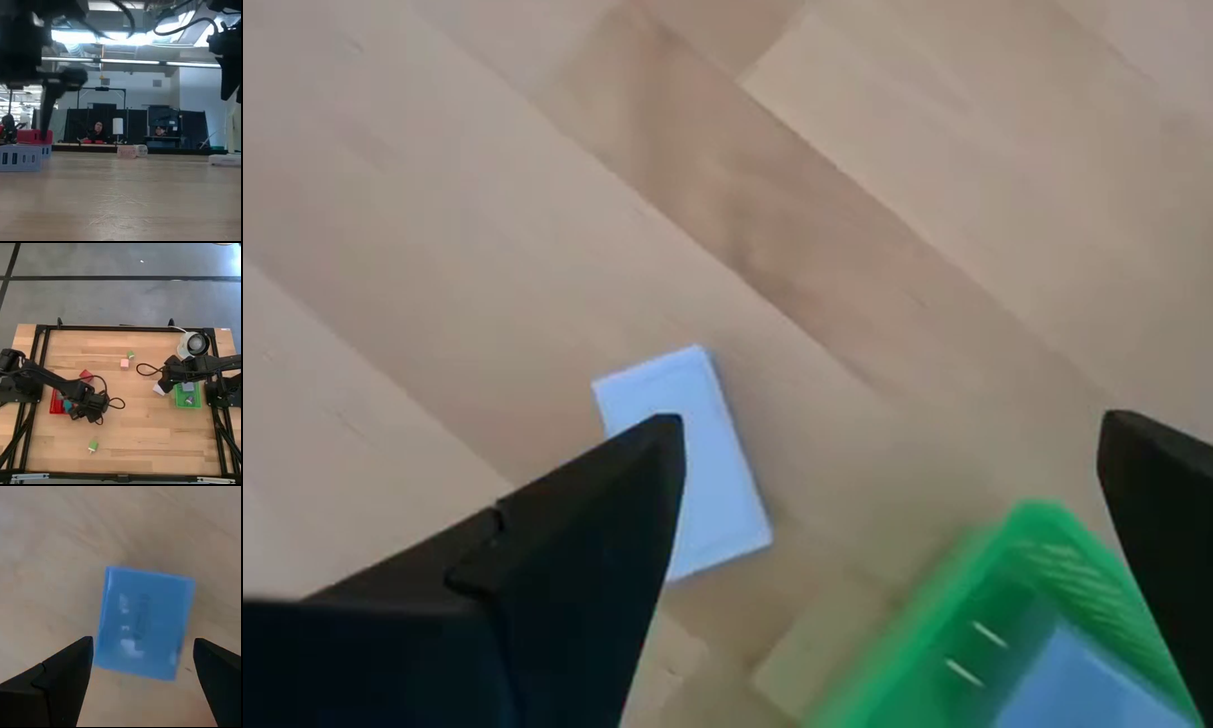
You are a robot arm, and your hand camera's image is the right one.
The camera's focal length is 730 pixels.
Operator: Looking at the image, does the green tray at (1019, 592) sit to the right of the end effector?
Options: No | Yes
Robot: Yes
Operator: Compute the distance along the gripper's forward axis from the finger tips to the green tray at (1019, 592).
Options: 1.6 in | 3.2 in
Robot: 3.2 in
